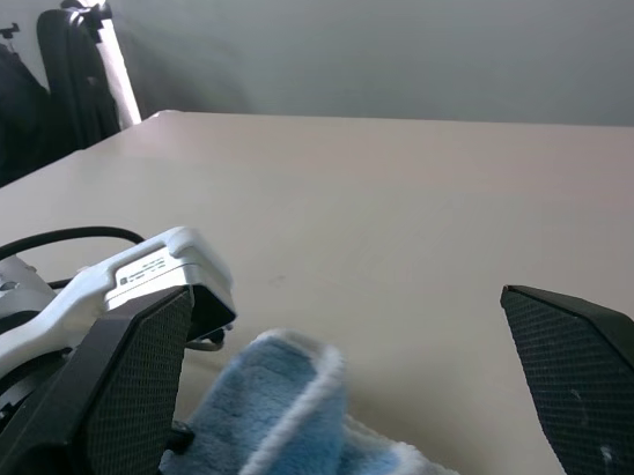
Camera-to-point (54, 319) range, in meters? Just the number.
0.167

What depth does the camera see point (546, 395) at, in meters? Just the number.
0.086

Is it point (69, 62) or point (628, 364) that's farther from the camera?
point (69, 62)

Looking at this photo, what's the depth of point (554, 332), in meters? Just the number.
0.084

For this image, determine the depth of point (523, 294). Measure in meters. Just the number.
0.096

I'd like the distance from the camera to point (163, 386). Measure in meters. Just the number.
0.082

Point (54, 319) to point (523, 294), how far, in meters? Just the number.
0.160

